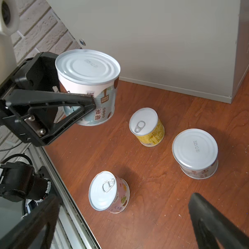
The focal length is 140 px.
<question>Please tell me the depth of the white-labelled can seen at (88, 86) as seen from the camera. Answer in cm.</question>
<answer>Depth: 14.3 centimeters.</answer>
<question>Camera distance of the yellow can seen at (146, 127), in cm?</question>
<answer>About 33.4 centimeters.</answer>
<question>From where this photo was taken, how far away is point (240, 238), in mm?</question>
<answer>Its depth is about 60 millimeters.</answer>
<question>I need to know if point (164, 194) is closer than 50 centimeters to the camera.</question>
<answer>Yes.</answer>
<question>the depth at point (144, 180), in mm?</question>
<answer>About 338 millimeters.</answer>
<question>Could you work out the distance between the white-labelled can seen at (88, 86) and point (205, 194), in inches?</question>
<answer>Best guess: 11.0 inches.</answer>
